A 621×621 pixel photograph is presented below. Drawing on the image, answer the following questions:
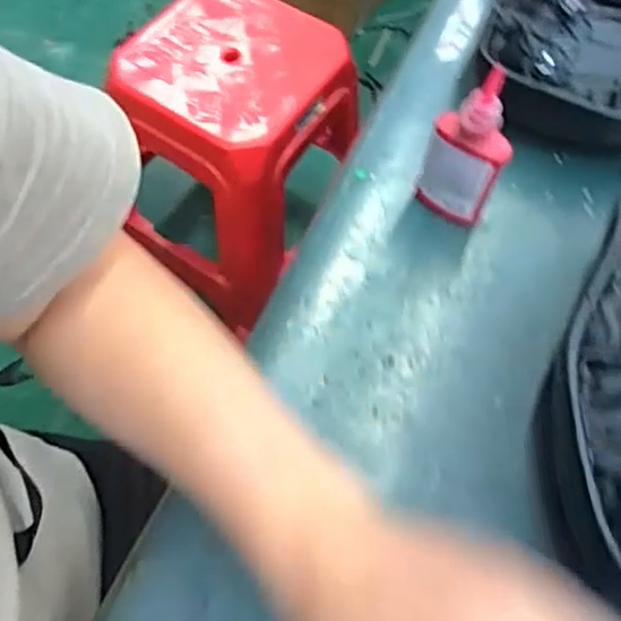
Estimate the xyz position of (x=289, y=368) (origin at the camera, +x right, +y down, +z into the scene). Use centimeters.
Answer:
(-1.6, 3.4, 50.5)

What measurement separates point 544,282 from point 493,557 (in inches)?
10.78

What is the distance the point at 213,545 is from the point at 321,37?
76.4 cm

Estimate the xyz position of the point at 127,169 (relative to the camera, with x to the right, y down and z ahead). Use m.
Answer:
(-0.089, -0.070, 0.330)

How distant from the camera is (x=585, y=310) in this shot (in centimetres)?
47.7

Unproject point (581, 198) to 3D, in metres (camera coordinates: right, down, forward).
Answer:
(0.224, -0.097, 0.580)

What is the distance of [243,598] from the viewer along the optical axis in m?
0.442

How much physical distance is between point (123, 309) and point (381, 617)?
18.2 cm

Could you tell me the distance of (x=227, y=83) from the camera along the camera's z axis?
3.118 ft

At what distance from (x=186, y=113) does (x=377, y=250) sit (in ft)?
1.656

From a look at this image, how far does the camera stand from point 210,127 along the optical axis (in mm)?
928

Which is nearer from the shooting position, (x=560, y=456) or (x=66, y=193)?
(x=66, y=193)

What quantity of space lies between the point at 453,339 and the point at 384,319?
0.051 m

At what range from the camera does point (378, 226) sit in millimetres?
565

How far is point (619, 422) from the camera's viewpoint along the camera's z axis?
445 millimetres

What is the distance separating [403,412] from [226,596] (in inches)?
6.11

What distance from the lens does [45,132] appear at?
0.274 metres

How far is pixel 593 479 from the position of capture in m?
0.434

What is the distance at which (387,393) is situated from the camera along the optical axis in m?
0.505
